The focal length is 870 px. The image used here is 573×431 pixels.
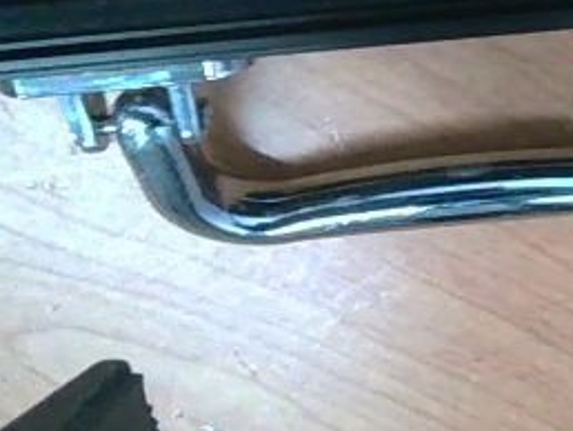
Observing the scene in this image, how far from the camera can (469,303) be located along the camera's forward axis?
16.2 cm

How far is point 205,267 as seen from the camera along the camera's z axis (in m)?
0.16

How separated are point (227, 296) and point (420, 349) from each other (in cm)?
3.8

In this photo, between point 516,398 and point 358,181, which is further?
point 516,398

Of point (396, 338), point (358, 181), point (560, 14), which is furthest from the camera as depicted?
point (396, 338)

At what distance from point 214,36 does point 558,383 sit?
10.2cm

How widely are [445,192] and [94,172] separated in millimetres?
61

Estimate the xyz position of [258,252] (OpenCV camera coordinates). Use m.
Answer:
(-0.005, 0.006, 0.162)

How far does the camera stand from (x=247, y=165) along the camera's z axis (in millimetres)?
154

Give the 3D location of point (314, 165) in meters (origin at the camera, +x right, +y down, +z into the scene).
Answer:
(0.005, -0.009, 0.153)

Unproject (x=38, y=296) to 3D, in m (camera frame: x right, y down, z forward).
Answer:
(-0.045, 0.014, 0.171)

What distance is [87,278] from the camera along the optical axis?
0.17 meters

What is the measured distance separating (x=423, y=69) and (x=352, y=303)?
0.154 feet

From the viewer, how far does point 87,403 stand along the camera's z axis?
84 mm

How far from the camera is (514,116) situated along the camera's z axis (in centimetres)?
14.4

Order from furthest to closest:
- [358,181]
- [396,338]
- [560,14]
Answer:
[396,338], [358,181], [560,14]

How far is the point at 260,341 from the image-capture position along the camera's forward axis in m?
0.17

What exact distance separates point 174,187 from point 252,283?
0.03 meters

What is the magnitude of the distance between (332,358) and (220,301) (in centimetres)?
2.4

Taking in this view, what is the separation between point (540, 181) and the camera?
140mm

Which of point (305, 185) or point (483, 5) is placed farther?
point (305, 185)

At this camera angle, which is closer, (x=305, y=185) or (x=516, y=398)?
(x=305, y=185)

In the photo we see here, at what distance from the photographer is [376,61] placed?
143mm
